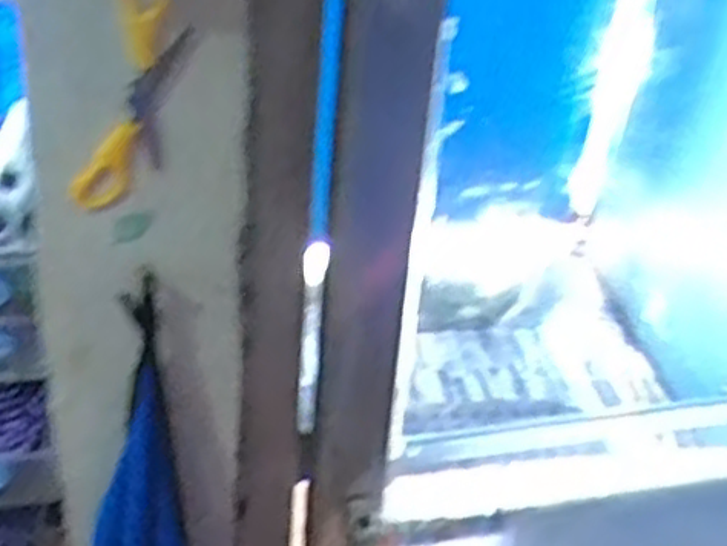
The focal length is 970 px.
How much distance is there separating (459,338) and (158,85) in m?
1.731

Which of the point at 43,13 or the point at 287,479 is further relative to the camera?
the point at 287,479

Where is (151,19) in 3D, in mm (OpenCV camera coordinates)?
(-116, -138, 519)

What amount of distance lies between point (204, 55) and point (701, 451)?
1230 millimetres

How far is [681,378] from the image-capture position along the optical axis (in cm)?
220.4

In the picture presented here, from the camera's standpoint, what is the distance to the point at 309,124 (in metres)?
0.638

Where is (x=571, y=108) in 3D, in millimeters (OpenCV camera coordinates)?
(471, -373, 2162)

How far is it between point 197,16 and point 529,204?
7.358ft

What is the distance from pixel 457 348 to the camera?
218.8 cm

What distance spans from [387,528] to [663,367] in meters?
1.583

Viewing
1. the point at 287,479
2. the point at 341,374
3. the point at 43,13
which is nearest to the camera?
the point at 43,13

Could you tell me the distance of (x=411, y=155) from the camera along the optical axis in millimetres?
659

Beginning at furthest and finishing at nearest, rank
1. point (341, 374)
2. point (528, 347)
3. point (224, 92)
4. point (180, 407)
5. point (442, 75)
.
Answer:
point (528, 347), point (341, 374), point (180, 407), point (442, 75), point (224, 92)

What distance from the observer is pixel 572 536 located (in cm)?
88.5

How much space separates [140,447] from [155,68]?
0.285 meters

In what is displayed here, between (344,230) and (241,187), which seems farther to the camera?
(344,230)

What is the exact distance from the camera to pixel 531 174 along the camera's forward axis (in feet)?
7.997

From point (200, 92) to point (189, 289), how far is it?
148 mm

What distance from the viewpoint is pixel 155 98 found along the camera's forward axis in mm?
552

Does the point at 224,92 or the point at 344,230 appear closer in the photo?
the point at 224,92

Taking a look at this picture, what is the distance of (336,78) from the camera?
2.046ft

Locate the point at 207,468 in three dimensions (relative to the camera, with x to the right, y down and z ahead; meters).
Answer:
(-0.120, 0.150, 0.760)

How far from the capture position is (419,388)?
214.8 centimetres
